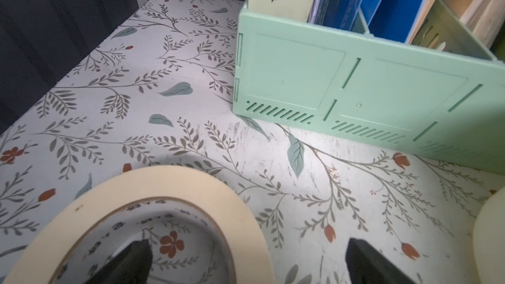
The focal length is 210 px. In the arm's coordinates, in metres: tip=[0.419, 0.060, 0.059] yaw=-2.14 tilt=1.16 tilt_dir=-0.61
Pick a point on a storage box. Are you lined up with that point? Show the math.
Storage box: pixel (451, 106)
Spot straight below the gripper: (244, 254)
Error right in the image ≈ 0.147 m
Error up in the image ≈ 0.086 m
Image right, in the arm's axes = (cos(yaw), sin(yaw)) = (cos(-2.14), sin(-2.14)) = (-0.539, -0.842)
Image up, in the arm's axes = (-sin(yaw), cos(yaw)) = (0.842, -0.539)
Move = error right * image right + error up * image up = 0.147 * (-0.539, -0.842) + 0.086 * (0.842, -0.539) = (-0.007, -0.170) m
Goal = tip + move = (0.419, 0.060) + (-0.007, -0.170) = (0.412, -0.110) m
Length of the move = sqrt((-0.007)^2 + (-0.170)^2) = 0.170 m
Lined up (within 0.02 m)? 0.170 >= 0.02, so no
